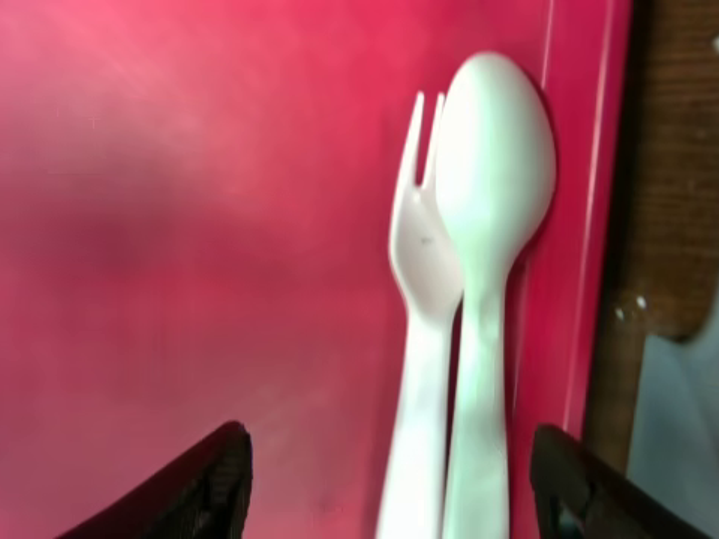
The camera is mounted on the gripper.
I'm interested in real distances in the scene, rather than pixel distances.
Euclidean the point at [294, 390]–the point at [316, 222]: 2 inches
closer to camera (the point at [691, 144] vs the point at [303, 397]): The point at [691, 144]
the point at [316, 222] camera depth: 6 inches
